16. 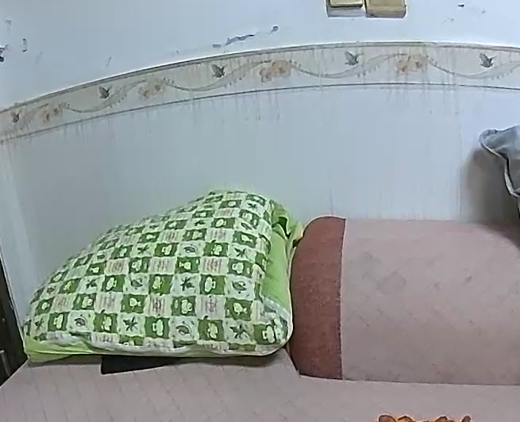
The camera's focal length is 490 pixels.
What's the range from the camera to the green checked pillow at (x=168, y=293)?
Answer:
about 812 mm
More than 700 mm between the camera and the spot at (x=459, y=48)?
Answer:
yes
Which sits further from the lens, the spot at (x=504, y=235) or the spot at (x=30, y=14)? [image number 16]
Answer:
the spot at (x=30, y=14)
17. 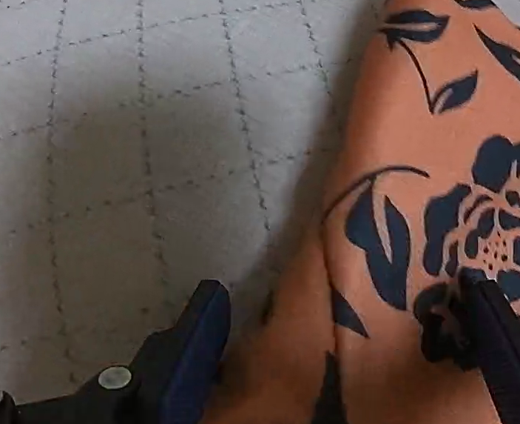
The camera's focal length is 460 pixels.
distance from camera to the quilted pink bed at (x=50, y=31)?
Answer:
about 157 mm
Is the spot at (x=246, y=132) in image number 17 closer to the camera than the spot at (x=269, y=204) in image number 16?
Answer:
yes
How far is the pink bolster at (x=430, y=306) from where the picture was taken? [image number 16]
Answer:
about 784 mm
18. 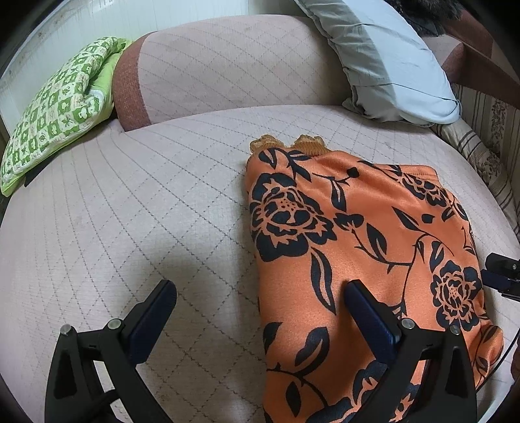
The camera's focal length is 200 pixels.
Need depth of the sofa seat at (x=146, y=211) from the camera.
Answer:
about 197 mm
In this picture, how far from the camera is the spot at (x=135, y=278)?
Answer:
about 154 mm
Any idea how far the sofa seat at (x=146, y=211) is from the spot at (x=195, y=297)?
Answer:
about 116 mm
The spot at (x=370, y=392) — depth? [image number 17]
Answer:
about 108 mm
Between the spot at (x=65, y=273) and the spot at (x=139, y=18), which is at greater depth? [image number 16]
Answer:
the spot at (x=139, y=18)
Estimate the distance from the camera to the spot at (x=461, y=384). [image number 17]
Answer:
about 109 mm
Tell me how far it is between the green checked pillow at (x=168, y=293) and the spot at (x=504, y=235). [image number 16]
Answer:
about 645 mm
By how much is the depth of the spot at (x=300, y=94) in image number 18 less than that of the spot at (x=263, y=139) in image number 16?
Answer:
744 mm
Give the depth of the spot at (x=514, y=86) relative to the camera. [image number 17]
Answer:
about 144 mm
